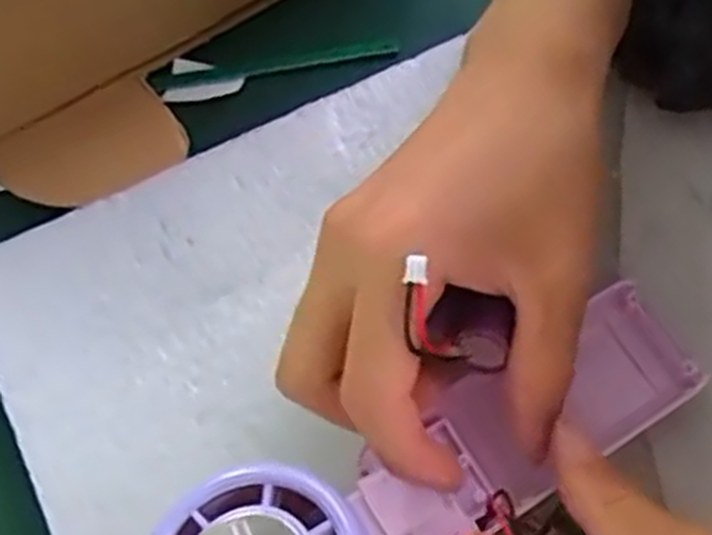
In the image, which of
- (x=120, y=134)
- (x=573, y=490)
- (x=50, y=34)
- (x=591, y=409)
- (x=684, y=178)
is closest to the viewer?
(x=573, y=490)

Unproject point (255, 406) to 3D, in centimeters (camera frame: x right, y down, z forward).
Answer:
(-3.1, 4.6, 29.6)

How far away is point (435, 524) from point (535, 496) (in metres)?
0.030

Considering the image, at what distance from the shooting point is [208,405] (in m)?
0.298

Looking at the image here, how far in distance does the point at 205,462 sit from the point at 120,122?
154mm

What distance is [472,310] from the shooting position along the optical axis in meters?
0.245

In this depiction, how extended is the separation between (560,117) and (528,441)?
0.304 ft

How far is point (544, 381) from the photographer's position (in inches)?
9.36

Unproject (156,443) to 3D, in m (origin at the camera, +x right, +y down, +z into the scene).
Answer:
(-0.062, 0.057, 0.295)

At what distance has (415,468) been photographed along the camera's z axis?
0.762 ft

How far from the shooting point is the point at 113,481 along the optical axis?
0.291 meters

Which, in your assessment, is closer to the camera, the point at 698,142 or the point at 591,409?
the point at 591,409

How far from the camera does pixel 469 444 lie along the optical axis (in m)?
0.253

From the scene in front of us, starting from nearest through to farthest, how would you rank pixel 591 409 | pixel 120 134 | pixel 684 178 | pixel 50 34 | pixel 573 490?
pixel 573 490 → pixel 591 409 → pixel 684 178 → pixel 50 34 → pixel 120 134

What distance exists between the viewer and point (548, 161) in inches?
9.14

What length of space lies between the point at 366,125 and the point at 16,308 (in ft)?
0.443

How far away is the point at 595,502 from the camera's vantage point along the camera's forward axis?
0.733ft

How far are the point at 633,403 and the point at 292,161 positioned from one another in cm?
15.1

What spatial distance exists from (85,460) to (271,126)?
0.431ft

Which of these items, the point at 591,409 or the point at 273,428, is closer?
the point at 591,409

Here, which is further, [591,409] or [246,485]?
[591,409]

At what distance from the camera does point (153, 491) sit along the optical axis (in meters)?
0.289

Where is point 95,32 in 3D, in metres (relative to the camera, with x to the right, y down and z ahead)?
(-0.091, -0.085, 0.337)
